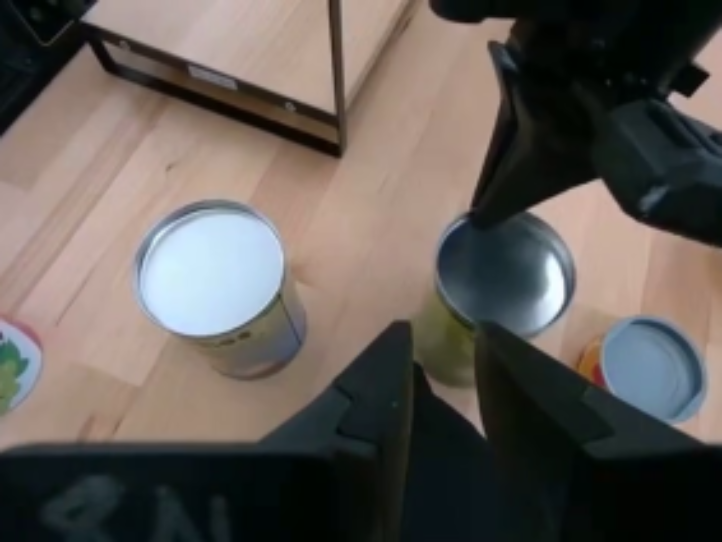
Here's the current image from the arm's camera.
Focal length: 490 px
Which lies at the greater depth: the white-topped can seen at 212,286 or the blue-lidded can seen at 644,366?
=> blue-lidded can
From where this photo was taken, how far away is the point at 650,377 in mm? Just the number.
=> 276
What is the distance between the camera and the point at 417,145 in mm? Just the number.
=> 373
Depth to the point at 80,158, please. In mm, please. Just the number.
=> 364
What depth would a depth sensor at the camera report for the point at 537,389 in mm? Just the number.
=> 74
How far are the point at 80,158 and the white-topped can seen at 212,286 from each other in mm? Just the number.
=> 211
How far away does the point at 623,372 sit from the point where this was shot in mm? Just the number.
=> 274
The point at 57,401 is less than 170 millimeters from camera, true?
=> No
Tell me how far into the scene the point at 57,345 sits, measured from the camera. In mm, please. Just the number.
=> 310
